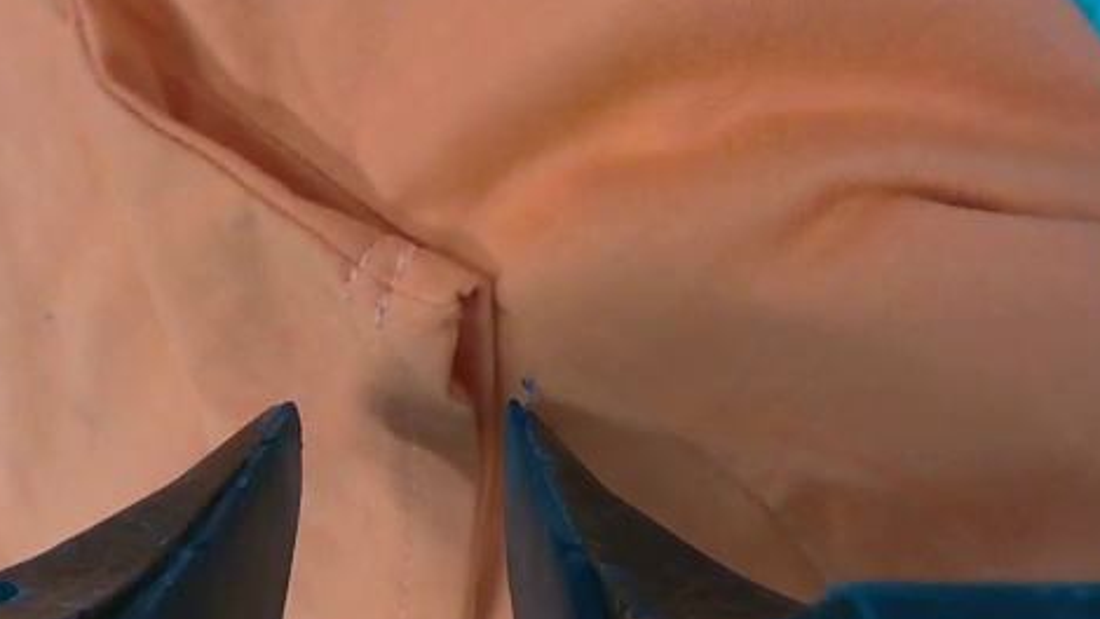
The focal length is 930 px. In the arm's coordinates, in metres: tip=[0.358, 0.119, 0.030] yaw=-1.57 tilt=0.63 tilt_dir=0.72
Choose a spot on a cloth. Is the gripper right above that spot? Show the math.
Cloth: at (601, 38)
Spot straight below the gripper: (411, 414)
Gap right in the picture ≈ 0.027 m
Gap up in the picture ≈ 0.062 m
Picture right, in the arm's axes = (cos(yaw), sin(yaw)) = (cos(-1.57), sin(-1.57)) = (0.001, -1.000)
Picture up, in the arm's axes = (-sin(yaw), cos(yaw)) = (1.000, 0.001)
Move = gap right * picture right + gap up * picture up = 0.027 * (0.001, -1.000) + 0.062 * (1.000, 0.001) = (0.062, -0.027) m
Target = tip + move = (0.358, 0.119) + (0.062, -0.027) = (0.420, 0.092) m
Distance to move = sqrt(0.062^2 + (-0.027)^2) = 0.068 m
Lined up (within 0.02 m)? 0.068 >= 0.02, so no
